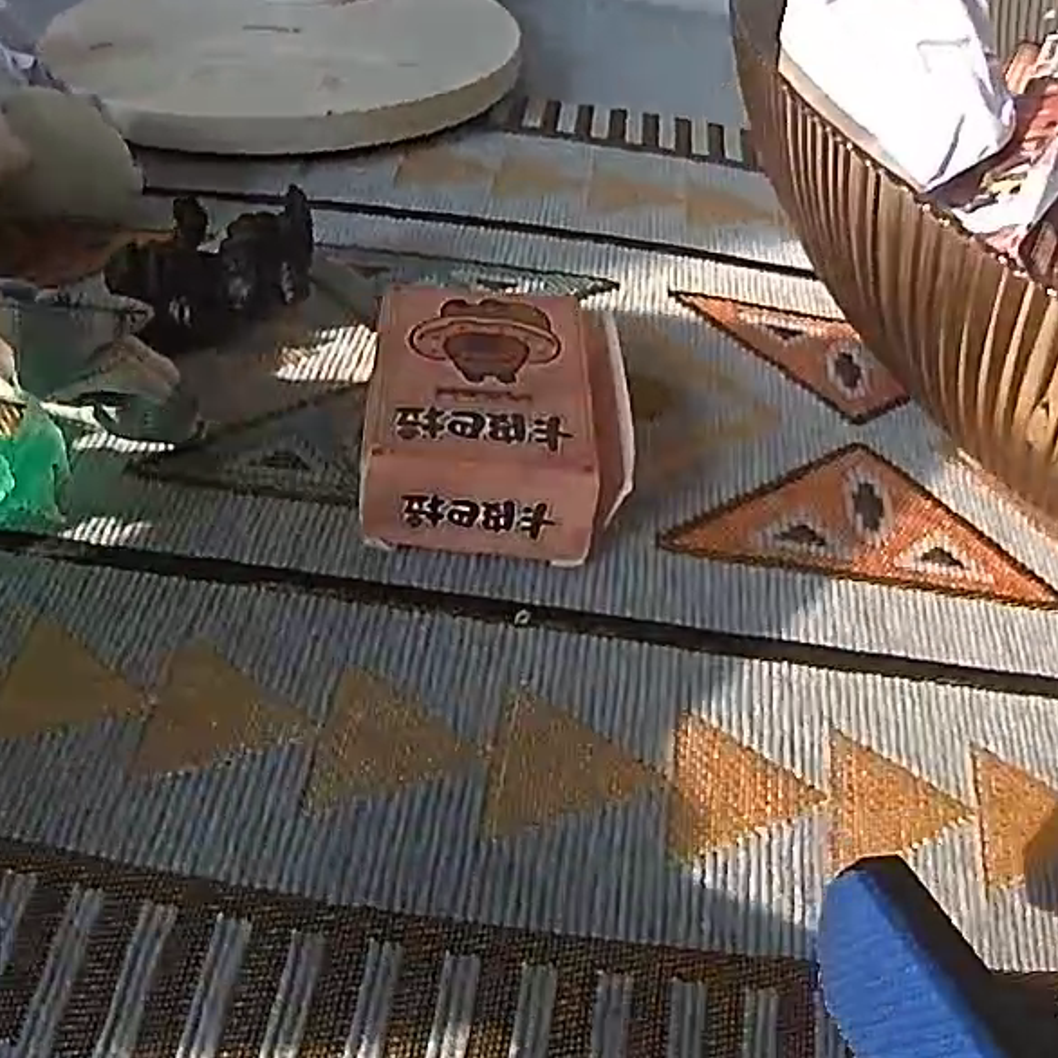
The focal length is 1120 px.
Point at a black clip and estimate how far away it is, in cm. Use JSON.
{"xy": [221, 271], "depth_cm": 22.6}
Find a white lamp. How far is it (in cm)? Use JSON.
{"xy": [311, 9], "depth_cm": 33.9}
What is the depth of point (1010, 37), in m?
0.280
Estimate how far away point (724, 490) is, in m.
0.209
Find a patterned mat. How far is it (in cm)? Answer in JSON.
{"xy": [392, 732], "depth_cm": 16.8}
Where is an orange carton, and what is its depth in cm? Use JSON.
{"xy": [501, 425], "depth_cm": 18.8}
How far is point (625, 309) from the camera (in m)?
0.250
